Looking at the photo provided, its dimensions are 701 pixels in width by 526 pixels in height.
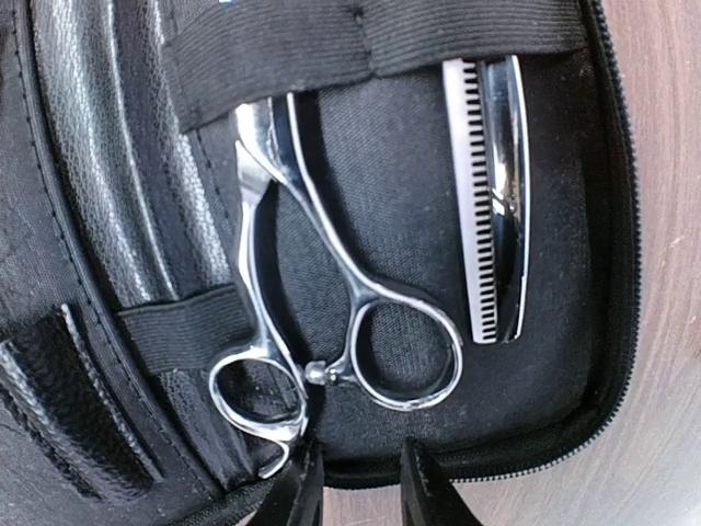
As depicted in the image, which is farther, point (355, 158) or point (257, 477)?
point (257, 477)

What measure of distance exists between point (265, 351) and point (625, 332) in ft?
0.265

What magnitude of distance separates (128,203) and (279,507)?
67 mm

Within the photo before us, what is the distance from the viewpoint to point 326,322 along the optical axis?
72mm

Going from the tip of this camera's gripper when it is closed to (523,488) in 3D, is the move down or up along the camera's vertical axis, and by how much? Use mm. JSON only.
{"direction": "down", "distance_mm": 30}

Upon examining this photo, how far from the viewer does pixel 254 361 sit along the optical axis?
0.073 meters

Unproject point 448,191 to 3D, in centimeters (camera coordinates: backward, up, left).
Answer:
(-6.5, 1.2, -1.7)

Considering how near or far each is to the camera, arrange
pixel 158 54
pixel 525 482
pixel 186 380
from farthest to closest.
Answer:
1. pixel 525 482
2. pixel 186 380
3. pixel 158 54

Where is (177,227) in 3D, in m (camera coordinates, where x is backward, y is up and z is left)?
(-0.066, 0.006, 0.034)

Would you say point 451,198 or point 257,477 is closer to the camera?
point 451,198

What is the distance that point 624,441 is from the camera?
0.349ft

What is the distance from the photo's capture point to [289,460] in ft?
0.262

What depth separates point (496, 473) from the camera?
8.3cm

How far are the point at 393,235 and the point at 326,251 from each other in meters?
0.012

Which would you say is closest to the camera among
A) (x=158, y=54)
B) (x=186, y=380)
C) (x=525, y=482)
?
(x=158, y=54)

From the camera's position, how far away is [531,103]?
0.194ft

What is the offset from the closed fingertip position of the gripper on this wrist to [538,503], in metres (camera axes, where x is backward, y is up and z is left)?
(-0.024, -0.044, -0.072)

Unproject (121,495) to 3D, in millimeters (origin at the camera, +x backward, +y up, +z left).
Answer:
(-70, -61, 61)

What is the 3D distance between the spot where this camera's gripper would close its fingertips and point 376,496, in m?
0.029

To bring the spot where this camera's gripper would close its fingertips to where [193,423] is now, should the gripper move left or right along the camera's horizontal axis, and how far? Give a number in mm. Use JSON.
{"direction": "left", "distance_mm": 42}

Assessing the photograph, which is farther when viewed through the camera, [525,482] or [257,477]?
[525,482]

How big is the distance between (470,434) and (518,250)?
1.97 inches

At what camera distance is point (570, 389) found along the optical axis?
8.2 cm

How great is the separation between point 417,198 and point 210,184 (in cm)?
3.7

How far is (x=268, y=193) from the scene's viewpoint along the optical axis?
62 mm

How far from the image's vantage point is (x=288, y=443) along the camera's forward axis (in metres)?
0.080
